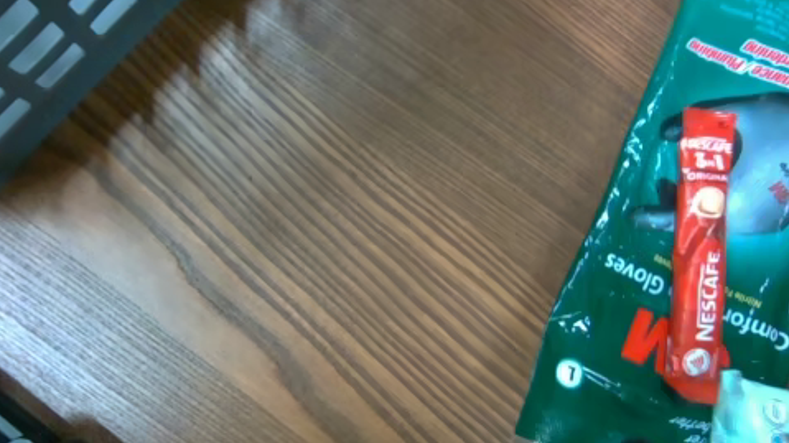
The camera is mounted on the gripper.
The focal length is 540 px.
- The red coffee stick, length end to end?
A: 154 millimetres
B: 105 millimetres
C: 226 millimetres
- A
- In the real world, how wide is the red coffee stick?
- 26 millimetres
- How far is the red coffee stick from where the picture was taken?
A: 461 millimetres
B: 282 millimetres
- B
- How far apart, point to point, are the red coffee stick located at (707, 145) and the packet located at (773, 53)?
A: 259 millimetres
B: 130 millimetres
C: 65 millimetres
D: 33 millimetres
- C
